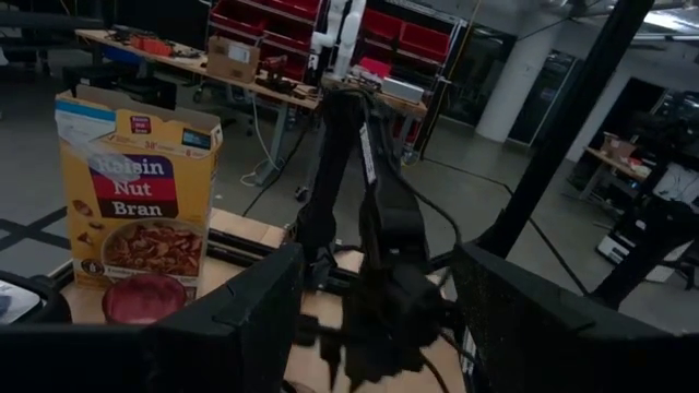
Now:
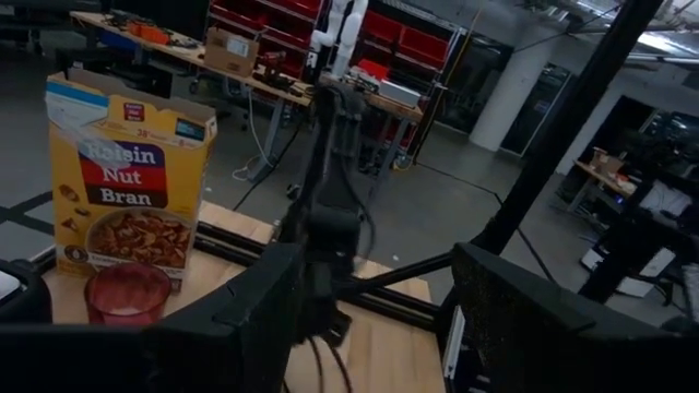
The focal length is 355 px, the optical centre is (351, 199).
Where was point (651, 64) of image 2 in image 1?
[660, 44]
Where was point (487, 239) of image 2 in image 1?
[499, 232]
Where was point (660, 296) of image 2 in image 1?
[681, 280]
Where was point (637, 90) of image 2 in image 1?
[646, 70]
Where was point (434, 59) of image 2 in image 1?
[435, 53]
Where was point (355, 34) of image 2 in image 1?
[355, 33]
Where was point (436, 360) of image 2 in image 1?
[453, 356]
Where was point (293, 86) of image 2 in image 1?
[296, 89]
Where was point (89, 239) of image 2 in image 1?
[104, 252]
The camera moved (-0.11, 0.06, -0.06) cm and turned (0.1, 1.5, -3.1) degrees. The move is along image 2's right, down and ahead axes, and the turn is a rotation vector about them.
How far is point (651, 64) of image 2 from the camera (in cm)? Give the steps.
Match in image 1: (660, 44)
Lens distortion: small
Corrected for the turn = (660, 44) rotated by (-0.1, -1.5, 3.1) degrees = (651, 64)
Disparity in x = 651 - 651 = 0 px, too small to triangulate
Depth ≈ 485.0 cm
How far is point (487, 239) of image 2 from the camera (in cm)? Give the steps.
Match in image 1: (499, 232)
Lens distortion: small
Corrected for the turn = (499, 232) rotated by (-0.1, -1.5, 3.1) degrees = (486, 240)
Disparity in x = 486 - 487 = -1 px, too small to triangulate
Depth ≈ 67.6 cm
